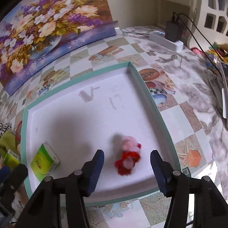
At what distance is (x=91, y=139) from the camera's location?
17.6 centimetres

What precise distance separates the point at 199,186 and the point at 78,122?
0.201m

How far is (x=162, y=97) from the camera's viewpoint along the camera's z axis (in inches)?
7.39

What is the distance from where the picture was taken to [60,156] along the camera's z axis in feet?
0.569

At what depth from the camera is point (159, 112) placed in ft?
0.473

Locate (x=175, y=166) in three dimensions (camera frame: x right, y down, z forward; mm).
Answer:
(84, 72, 117)

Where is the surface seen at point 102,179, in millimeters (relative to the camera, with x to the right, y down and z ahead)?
(-21, 100, 144)

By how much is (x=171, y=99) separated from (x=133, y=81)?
3.36 inches

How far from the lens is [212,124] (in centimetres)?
14.2

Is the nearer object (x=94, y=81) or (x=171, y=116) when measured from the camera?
(x=171, y=116)

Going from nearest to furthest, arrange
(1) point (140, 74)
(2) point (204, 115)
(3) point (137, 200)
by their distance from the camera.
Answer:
(3) point (137, 200) → (2) point (204, 115) → (1) point (140, 74)

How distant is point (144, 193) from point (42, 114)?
0.266 meters

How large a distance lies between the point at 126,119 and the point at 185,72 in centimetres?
18.9

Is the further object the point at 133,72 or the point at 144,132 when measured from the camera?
the point at 133,72

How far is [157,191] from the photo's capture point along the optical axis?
3.92 inches

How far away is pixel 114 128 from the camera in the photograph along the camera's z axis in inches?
6.97

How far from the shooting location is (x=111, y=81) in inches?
8.81
